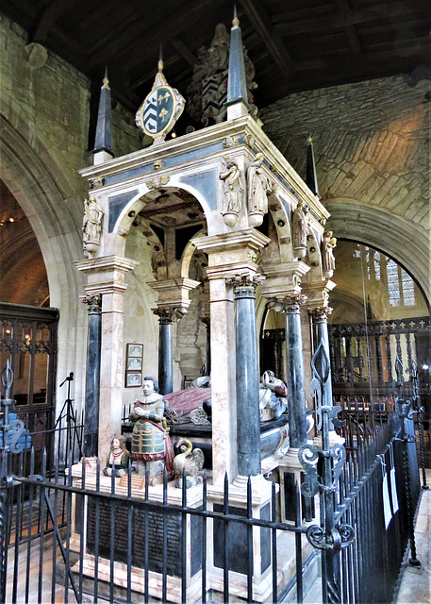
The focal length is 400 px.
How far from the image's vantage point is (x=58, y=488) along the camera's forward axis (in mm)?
2375

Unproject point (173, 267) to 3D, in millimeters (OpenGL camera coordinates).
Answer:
(-615, 499, -5840)

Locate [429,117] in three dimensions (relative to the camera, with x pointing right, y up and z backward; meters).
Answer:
(3.84, 3.31, -7.22)

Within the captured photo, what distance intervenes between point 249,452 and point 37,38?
7.07m

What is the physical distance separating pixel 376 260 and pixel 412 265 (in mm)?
894

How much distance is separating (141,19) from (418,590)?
8.42 meters

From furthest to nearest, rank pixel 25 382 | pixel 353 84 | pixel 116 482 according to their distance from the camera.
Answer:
pixel 25 382, pixel 353 84, pixel 116 482

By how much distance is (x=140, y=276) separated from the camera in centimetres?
845

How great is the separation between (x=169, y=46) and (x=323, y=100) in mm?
3245

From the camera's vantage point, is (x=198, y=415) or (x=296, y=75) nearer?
(x=198, y=415)

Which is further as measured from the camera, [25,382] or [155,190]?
[25,382]

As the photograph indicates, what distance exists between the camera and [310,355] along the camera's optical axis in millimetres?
5891

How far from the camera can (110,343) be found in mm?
4016

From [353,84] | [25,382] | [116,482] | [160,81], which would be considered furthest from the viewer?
[25,382]

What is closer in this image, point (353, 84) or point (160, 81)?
point (160, 81)

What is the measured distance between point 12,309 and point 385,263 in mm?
6797

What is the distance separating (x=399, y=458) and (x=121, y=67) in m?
7.79

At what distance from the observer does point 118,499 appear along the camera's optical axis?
6.94 feet

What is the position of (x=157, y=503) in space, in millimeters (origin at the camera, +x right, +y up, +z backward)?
(-289, -1012, -2025)

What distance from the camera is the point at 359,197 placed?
25.5ft

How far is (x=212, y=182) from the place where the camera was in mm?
3682

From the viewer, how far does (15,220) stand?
10.5 meters

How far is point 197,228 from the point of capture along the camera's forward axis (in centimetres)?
575
